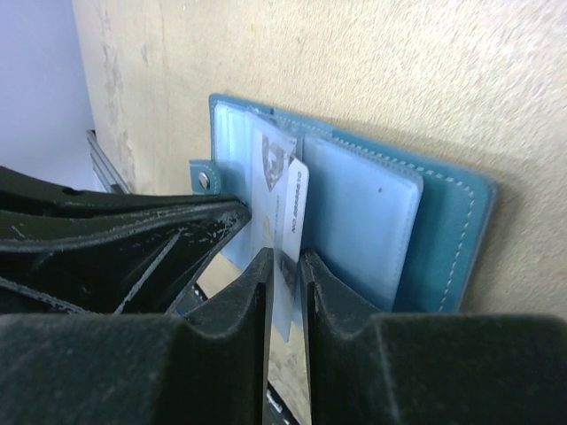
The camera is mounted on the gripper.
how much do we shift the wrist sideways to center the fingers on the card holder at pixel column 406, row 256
right: 3.7 centimetres
